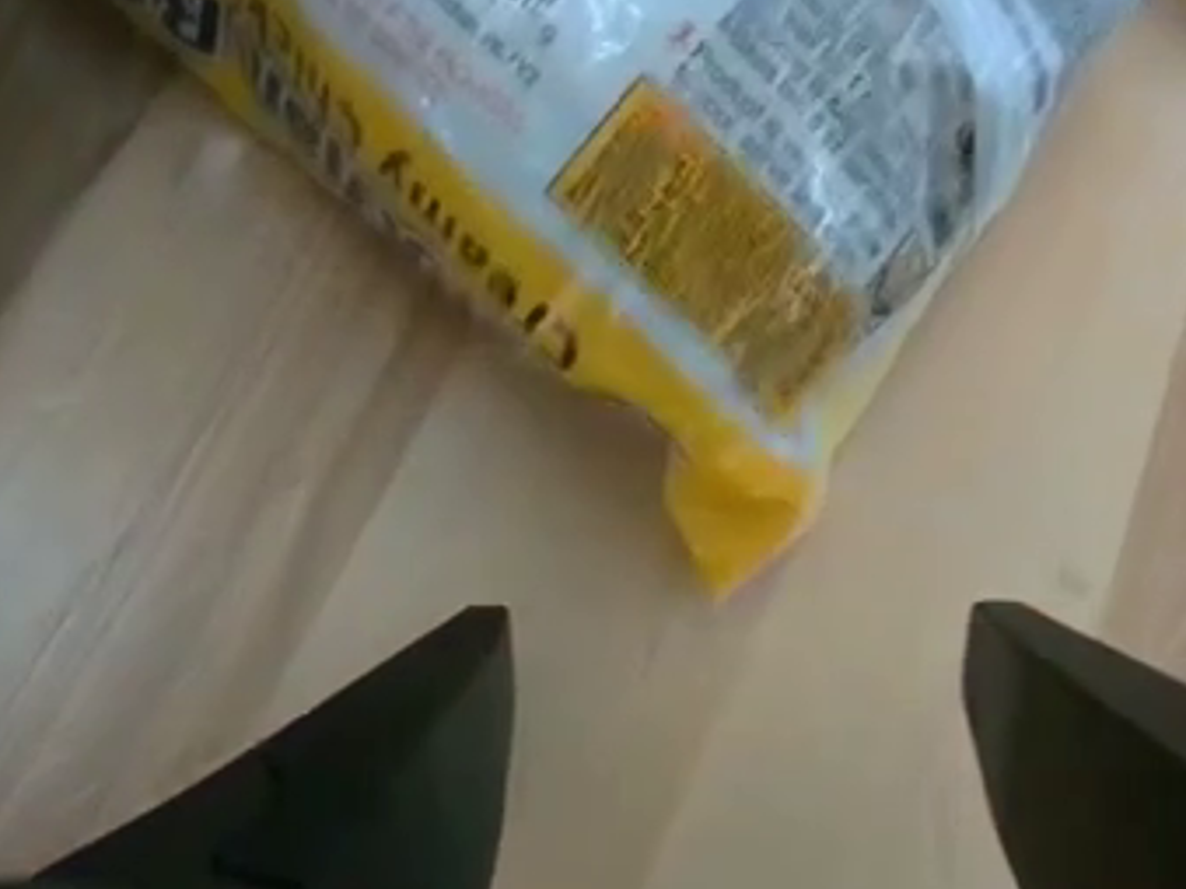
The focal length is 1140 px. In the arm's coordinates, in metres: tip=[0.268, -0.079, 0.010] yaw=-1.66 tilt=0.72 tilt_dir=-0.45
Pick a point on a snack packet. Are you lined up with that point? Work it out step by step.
Snack packet: pixel (659, 57)
Going straight down, the gripper lands at: (685, 686)
Gap right in the picture ~ -0.015 m
Gap up in the picture ~ 0.050 m
Picture right, in the arm's axes = (cos(yaw), sin(yaw)) = (cos(-1.66), sin(-1.66)) = (-0.089, -0.996)
Picture up, in the arm's axes = (-sin(yaw), cos(yaw)) = (0.996, -0.089)
Move = gap right * picture right + gap up * picture up = -0.015 * (-0.089, -0.996) + 0.050 * (0.996, -0.089) = (0.051, 0.010) m
Target = tip + move = (0.268, -0.079) + (0.051, 0.010) = (0.319, -0.069) m
Length of the move = sqrt(0.051**2 + 0.010**2) = 0.052 m
Lined up (within 0.02 m)? 0.052 >= 0.02, so no
